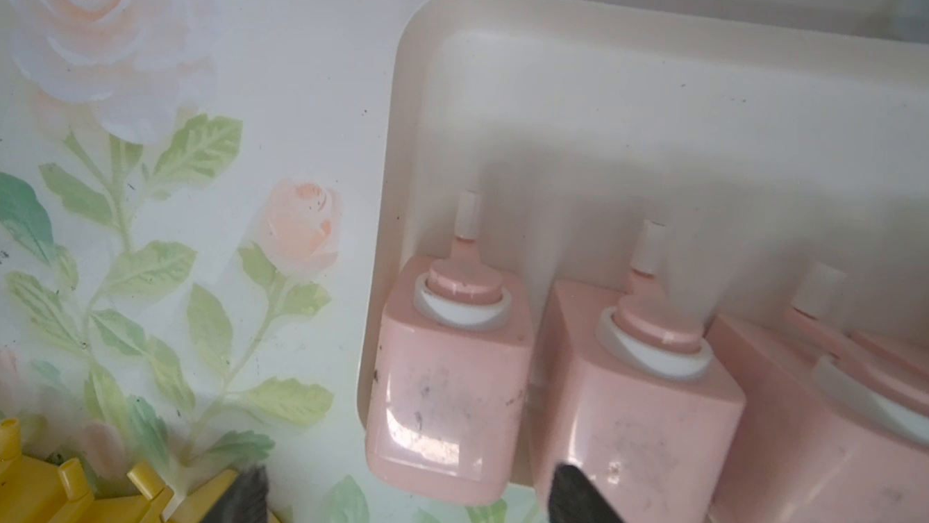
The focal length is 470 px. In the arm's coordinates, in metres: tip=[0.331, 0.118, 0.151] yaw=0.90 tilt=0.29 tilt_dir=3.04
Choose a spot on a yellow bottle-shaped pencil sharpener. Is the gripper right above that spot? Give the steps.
Yellow bottle-shaped pencil sharpener: at (1, 503)
Where the gripper would land: (440, 340)
Gap right in the picture ≈ -0.246 m
Gap up in the picture ≈ -0.131 m
Picture right, in the arm's axes = (cos(yaw), sin(yaw)) = (cos(0.90), sin(0.90)) = (0.622, 0.783)
Picture up, in the arm's axes = (-sin(yaw), cos(yaw)) = (-0.783, 0.622)
Move = gap right · picture right + gap up · picture up = -0.246 · (0.622, 0.783) + (-0.131) · (-0.783, 0.622) = (-0.050, -0.274) m
New position = tip + move = (0.331, 0.118) + (-0.050, -0.274) = (0.281, -0.156) m
Distance to move = √((-0.050)² + (-0.274)²) = 0.279 m
Lined up (within 0.02 m)? 0.279 ≥ 0.02, so no
